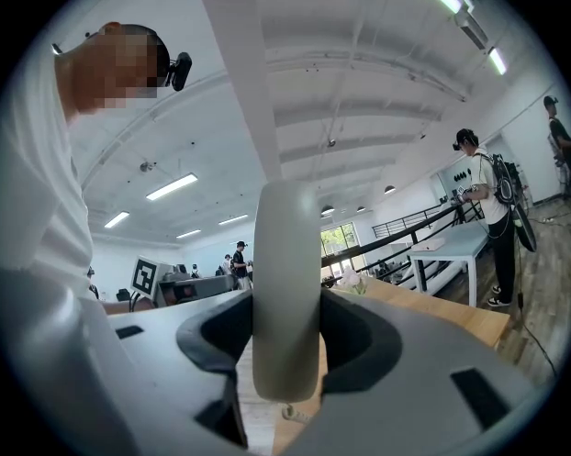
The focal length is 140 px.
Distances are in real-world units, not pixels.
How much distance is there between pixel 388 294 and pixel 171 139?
3.688 m

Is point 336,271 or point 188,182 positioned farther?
point 336,271

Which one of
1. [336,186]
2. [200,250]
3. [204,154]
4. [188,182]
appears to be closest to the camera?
[188,182]

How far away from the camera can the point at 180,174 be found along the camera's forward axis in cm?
287.5

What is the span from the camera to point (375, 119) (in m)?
2.698

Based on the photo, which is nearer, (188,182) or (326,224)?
(188,182)

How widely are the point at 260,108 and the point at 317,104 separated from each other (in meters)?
2.235

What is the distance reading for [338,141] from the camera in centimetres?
357.3

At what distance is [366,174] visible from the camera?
5.812 m

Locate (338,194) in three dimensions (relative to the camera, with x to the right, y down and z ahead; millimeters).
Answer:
(2760, -1770, 6831)

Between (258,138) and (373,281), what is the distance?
1.549 metres

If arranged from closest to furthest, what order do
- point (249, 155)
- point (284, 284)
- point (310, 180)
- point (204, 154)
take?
point (284, 284)
point (204, 154)
point (249, 155)
point (310, 180)

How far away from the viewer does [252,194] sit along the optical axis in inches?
204.84

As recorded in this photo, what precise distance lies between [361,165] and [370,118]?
247.4 cm

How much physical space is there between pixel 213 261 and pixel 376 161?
827.6cm

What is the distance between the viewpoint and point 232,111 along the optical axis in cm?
187.3

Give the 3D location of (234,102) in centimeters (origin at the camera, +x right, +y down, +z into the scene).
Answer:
(-85.3, -206.1, 171.4)

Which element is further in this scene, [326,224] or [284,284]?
[326,224]

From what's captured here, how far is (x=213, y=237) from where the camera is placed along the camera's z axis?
599.7cm

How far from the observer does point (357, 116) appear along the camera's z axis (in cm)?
229.7

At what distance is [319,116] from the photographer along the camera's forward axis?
2.296 m

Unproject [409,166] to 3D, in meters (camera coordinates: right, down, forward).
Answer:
(5.114, -2.491, 4.204)

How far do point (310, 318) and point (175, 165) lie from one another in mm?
3851
